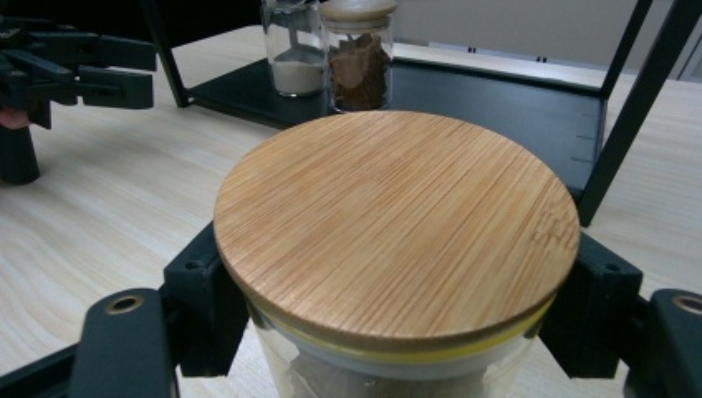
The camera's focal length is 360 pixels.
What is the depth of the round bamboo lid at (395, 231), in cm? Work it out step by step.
True size ≈ 5.6 cm
Opposite edges: (216, 231), (578, 231)
Apparent size = 578 − 216 = 362 px
Depth = focal length × true size ÷ apparent size = 360 × 5.6 ÷ 362 = 5.6 cm
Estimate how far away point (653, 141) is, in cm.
30.6
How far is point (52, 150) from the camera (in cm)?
32.1
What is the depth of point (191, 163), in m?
0.297
